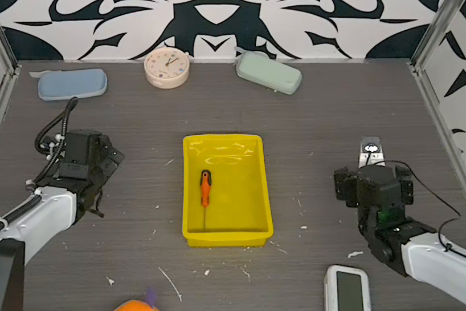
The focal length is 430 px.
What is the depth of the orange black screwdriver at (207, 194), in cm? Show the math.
True size ≈ 11.1 cm
Edge pixels: (207, 169), (207, 220)
Size in the image = 220 - 169 = 51 px
Distance = focal length × true size / size in the image = 430 × 11.1 / 51 = 93.6 cm
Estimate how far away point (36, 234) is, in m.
0.555
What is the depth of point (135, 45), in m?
1.249
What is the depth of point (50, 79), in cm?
115.8
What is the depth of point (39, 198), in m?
0.589
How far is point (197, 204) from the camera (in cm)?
95.7
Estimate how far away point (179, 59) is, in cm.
120.8
